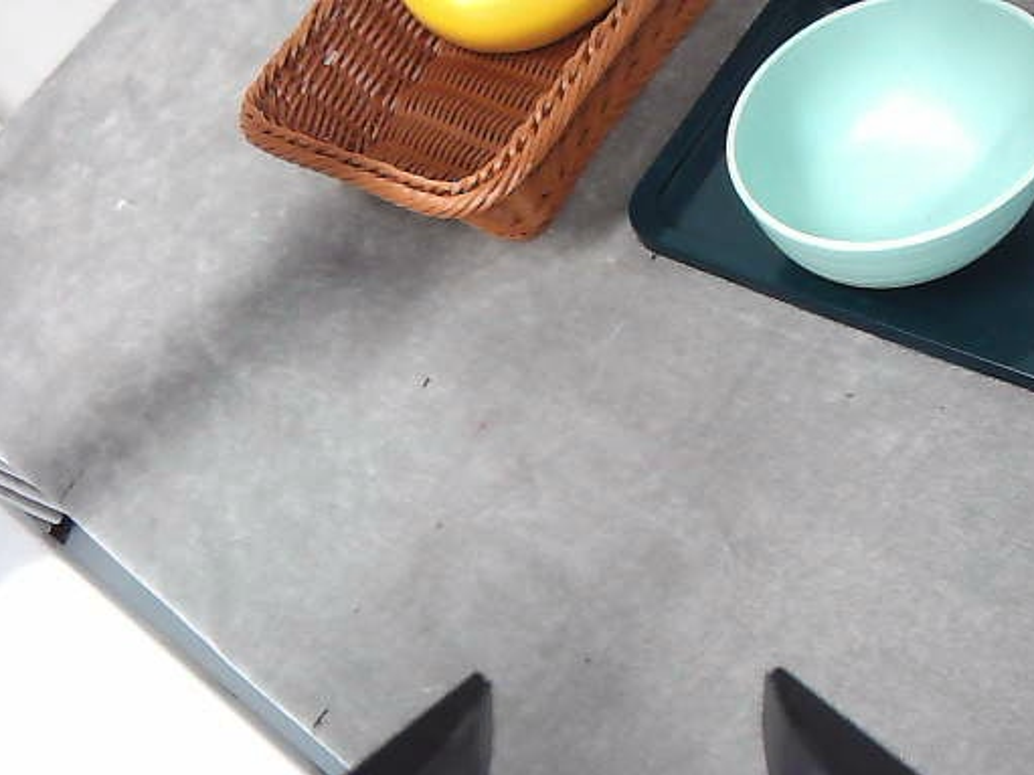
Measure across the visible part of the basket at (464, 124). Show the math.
Real span ~ 19.4 cm
Edge pixels: (239, 120), (618, 120)
Span in pixels = 618 - 239 = 379 px
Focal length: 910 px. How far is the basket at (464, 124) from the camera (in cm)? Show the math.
Depth = focal length * real span / span in pixels = 910 * 19.4 / 379 = 46.6 cm
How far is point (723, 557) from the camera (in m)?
0.345
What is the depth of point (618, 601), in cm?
35.2
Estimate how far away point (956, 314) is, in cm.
35.1
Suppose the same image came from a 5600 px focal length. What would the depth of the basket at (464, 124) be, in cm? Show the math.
Depth = focal length * real span / span in pixels = 5600 * 19.4 / 379 = 286.6 cm
